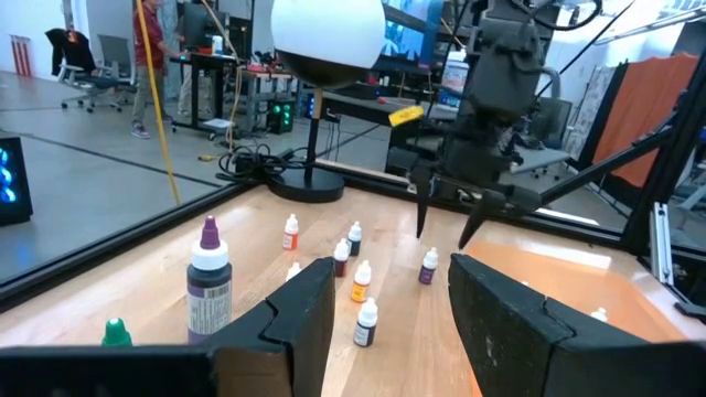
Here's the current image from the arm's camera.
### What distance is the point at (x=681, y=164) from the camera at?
0.62 m.

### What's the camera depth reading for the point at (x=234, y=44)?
4.24 m.

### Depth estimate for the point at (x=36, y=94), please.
4.79 m.

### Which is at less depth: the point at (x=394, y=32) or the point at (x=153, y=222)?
The point at (x=153, y=222).

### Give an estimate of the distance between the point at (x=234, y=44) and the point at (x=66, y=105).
2.54 m.

